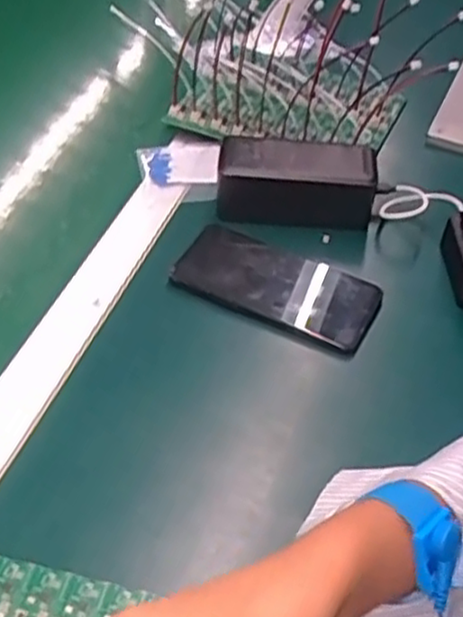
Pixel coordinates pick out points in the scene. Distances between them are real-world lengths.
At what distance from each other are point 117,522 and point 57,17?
66.89 inches

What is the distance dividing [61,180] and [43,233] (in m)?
0.064

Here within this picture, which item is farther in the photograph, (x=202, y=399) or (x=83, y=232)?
(x=83, y=232)

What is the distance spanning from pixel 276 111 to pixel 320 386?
0.271m

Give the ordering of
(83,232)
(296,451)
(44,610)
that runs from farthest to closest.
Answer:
(83,232), (296,451), (44,610)

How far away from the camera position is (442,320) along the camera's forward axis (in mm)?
533

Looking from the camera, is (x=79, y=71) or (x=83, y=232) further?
(x=79, y=71)

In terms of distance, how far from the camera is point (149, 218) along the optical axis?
1.907 ft

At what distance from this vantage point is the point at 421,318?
0.534 meters

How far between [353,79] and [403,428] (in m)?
0.362

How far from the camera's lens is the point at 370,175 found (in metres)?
0.560

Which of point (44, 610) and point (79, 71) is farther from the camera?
point (79, 71)

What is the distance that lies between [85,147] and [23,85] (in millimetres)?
1448

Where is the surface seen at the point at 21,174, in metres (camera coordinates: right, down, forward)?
(-0.502, -0.317, 1.757)

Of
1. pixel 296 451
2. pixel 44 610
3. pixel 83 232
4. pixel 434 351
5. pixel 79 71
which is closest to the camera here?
pixel 44 610

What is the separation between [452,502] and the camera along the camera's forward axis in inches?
12.34

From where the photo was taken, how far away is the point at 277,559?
0.862ft

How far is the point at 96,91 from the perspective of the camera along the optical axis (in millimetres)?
1630

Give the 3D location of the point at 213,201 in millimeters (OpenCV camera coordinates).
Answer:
(-14, -84, 575)

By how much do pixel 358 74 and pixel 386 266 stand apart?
0.204 metres

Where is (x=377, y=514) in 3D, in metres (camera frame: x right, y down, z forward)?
(0.061, 0.086, 0.288)

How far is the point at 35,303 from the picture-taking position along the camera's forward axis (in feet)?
1.805

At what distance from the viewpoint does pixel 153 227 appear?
569 mm
